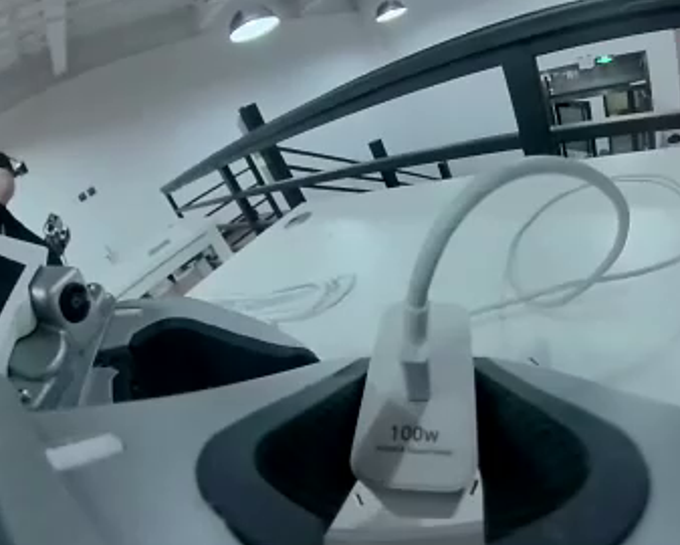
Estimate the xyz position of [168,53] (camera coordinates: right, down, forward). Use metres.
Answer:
(-2.239, -2.433, 3.029)

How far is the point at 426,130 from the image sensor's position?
169.07 inches

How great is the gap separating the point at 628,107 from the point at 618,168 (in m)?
4.951

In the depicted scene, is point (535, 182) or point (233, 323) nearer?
point (233, 323)

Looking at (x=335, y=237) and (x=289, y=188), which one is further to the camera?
(x=289, y=188)

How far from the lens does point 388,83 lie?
0.613 meters

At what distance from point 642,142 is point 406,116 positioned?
3688 millimetres

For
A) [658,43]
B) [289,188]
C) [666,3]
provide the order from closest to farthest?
[666,3], [289,188], [658,43]

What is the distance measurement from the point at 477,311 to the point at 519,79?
0.465 m

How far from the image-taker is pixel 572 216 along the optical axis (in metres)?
0.248

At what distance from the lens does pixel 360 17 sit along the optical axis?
4253 millimetres

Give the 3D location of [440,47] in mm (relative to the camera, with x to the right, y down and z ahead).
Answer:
(179, -445, 474)

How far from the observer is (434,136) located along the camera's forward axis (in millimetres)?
4270

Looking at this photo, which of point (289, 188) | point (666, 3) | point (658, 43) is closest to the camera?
point (666, 3)

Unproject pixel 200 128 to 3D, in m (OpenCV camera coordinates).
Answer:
(-1.813, -1.685, 3.539)

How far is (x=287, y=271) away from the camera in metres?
0.477

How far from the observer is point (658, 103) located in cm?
227.7

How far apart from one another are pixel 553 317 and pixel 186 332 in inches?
8.95

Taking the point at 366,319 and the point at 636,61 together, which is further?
the point at 636,61

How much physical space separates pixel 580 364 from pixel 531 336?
0.132 ft

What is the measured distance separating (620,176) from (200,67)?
14.523 feet

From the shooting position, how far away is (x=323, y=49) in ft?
13.445

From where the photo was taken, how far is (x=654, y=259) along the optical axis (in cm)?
15.5
